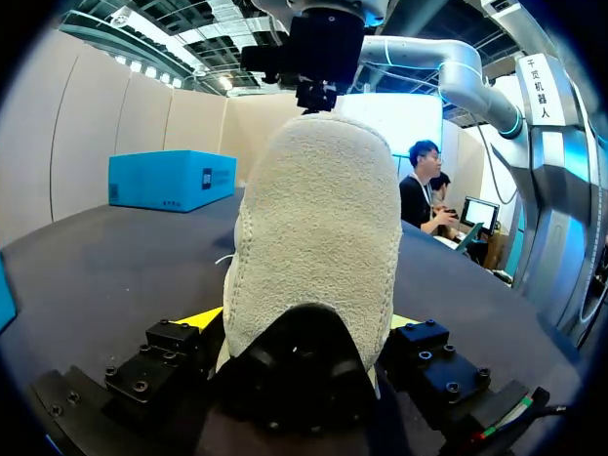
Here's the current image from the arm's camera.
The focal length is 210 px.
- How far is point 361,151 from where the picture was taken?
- 7.4 cm
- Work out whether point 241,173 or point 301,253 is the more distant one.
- Point 241,173
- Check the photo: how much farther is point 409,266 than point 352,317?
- 21.8 cm
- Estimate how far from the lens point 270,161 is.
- 7.6 cm
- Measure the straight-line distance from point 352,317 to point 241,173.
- 271.8 cm
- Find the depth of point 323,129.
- 7.4 cm
